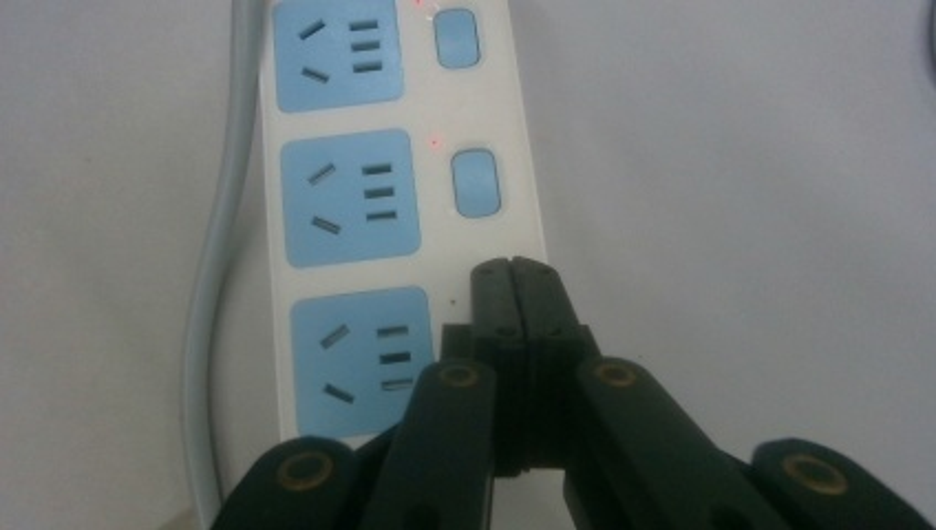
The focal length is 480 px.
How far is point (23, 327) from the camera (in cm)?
14.5
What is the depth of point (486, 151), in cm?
12.5
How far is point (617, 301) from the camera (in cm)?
14.7
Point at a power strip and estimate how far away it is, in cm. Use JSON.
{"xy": [400, 184], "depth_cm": 12.3}
